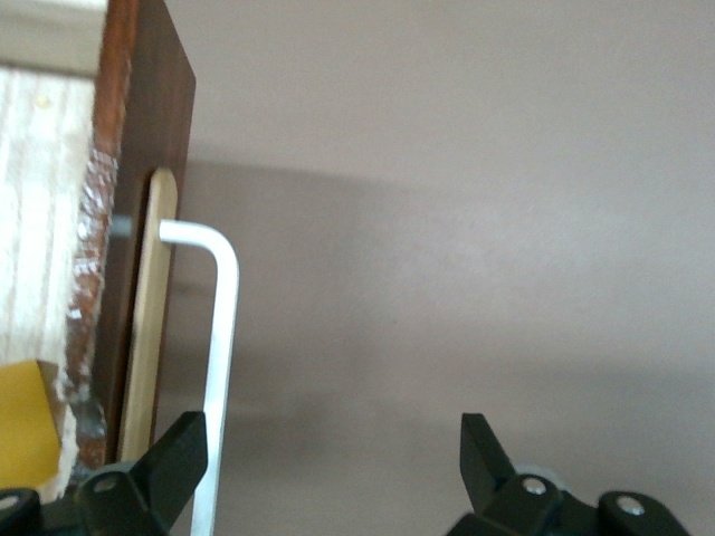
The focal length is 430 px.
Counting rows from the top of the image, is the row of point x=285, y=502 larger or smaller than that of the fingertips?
Larger
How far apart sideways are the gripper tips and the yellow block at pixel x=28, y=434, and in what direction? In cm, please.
Left by 12.6 cm
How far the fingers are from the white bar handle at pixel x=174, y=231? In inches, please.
~3.9 in
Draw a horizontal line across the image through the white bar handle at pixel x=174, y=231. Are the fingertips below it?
Yes
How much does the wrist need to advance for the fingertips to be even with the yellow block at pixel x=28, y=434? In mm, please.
~11 mm
